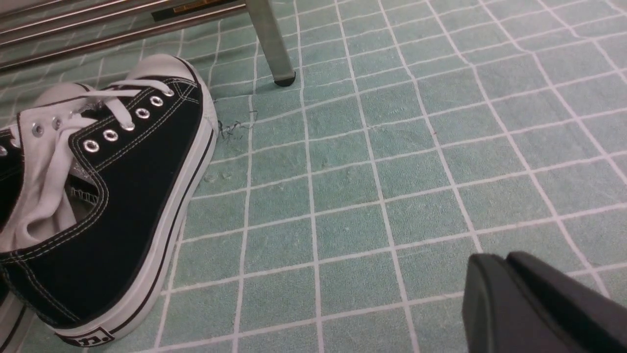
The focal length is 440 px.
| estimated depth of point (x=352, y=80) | 42.9 centimetres |
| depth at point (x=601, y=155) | 30.5 centimetres |
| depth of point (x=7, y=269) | 23.0 centimetres |
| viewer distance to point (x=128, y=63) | 55.9 centimetres |
